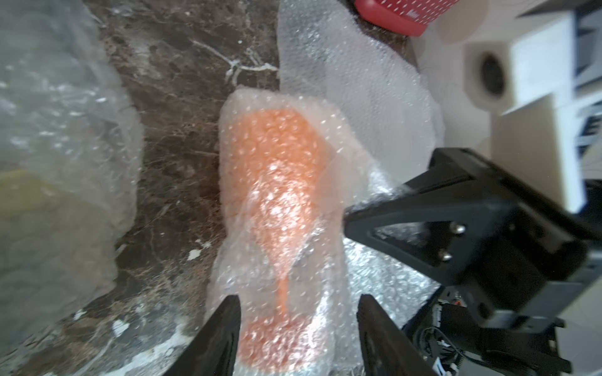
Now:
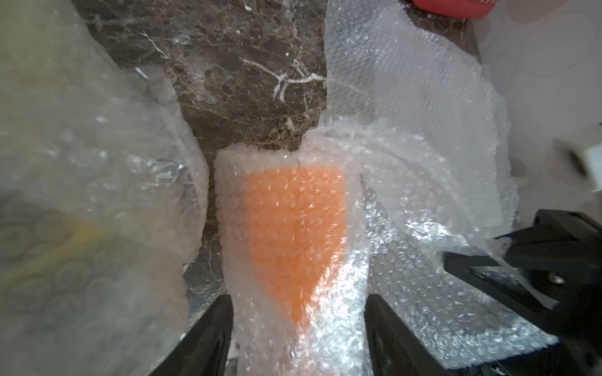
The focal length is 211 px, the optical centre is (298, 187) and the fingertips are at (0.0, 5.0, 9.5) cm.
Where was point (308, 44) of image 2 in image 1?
[261, 36]
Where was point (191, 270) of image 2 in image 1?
[130, 251]
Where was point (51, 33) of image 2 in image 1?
out of view
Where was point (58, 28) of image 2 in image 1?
out of view
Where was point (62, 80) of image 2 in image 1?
out of view
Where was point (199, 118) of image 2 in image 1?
[142, 92]
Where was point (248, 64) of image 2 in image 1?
[198, 45]
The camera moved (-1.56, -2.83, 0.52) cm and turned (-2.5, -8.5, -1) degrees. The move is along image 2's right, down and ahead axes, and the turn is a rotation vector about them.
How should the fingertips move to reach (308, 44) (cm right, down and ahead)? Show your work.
In image 1: (261, 36)
Lens distortion: small
With the camera's turn undone = (261, 36) rotated by (2.5, 8.5, 1) degrees = (295, 24)
Parallax in y = 24 - 44 = -20 px
Pixels from centre = 24 - 187 = -163 px
Depth = (focal length * move down - pixels from centre * move ahead) / parallax = (211 * (-2.83) - (-163) * 0.52) / (-20) = (-597.13 - (-84.76)) / (-20) = -512.37 / (-20) = 25.6 cm
Right of the camera ~ 1.3 cm
Down from the camera ~ -16.2 cm
Offset = (right, down, depth) - fingertips = (1.3, -16.2, 25.6) - (0.0, 5.0, 9.5) = (1.3, -21.2, 16.1) cm
Is that point where the fingertips would close? no
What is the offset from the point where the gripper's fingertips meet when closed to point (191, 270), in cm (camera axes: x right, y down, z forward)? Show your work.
In image 1: (130, 251)
Lens distortion: small
With the camera's turn undone = (130, 251) rotated by (2.5, 8.5, 1) degrees = (177, 233)
Parallax in y = 233 - 270 = -37 px
Pixels from centre = 233 - 187 = 46 px
Depth = (focal length * move down - pixels from centre * move ahead) / parallax = (211 * (-2.83) - 46 * 0.52) / (-37) = (-597.13 - 23.92) / (-37) = -621.05 / (-37) = 16.8 cm
Right of the camera ~ -8.5 cm
Down from the camera ~ 6.2 cm
Offset = (right, down, depth) - fingertips = (-8.5, 6.2, 16.8) - (0.0, 5.0, 9.5) = (-8.5, 1.2, 7.3) cm
Is that point where the fingertips would close? no
